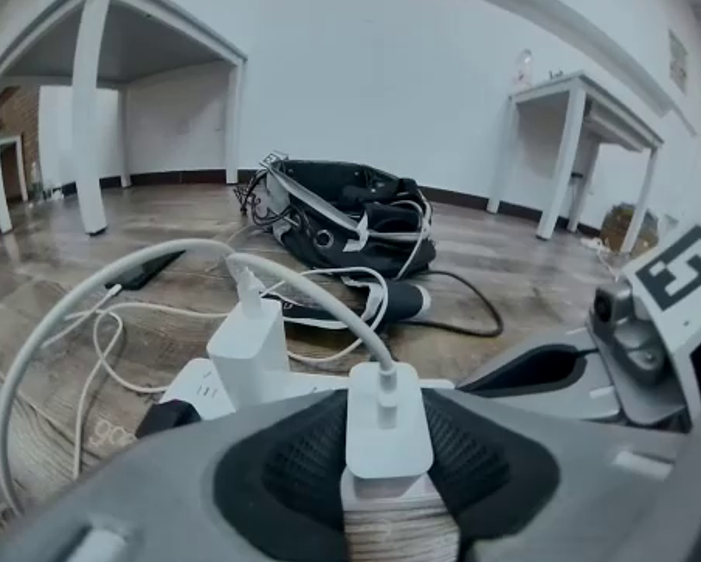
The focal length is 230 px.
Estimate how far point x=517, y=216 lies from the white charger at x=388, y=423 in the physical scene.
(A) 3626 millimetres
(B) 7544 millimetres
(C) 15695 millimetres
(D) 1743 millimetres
D
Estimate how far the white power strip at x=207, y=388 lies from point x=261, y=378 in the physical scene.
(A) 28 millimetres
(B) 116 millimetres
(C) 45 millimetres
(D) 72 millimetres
D
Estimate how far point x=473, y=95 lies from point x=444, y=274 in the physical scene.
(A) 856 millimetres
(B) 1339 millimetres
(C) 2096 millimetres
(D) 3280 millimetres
B
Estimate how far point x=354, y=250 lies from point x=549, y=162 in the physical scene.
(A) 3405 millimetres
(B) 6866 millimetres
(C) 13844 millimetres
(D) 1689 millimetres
D
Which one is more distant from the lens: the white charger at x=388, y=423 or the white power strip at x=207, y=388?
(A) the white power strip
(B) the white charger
A
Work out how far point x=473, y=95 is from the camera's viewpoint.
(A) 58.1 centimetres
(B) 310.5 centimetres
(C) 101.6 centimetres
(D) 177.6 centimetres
C
